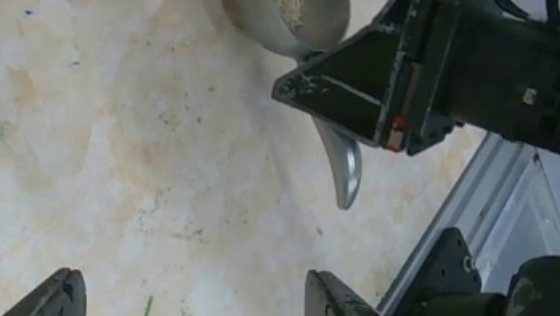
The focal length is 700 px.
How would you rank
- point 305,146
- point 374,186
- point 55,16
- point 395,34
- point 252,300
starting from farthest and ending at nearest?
point 374,186
point 305,146
point 252,300
point 395,34
point 55,16

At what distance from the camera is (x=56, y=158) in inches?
13.19

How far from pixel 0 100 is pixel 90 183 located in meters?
0.06

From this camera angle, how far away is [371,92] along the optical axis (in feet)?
1.27

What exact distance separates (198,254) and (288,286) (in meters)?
0.08

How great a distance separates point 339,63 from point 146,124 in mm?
112

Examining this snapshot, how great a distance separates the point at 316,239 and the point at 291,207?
0.04 m

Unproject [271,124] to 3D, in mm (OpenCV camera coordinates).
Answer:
(-7, -22, 465)

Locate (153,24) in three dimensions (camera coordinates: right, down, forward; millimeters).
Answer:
(-73, -76, 395)

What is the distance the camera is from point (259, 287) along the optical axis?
434 millimetres

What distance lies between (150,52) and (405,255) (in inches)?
11.28

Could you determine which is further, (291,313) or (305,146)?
(305,146)

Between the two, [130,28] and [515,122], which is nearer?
[515,122]

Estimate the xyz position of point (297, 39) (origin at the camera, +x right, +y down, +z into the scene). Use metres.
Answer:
(0.009, -0.072, 0.434)

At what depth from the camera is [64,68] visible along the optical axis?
13.60 inches

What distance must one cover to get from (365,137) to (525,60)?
0.295ft

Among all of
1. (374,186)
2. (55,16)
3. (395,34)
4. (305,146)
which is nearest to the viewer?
(55,16)

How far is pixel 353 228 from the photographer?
521 mm

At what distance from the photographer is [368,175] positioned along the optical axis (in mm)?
545

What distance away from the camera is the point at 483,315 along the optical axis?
1.690 ft

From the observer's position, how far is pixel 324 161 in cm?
50.6

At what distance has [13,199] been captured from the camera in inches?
12.32

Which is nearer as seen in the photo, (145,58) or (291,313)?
(145,58)
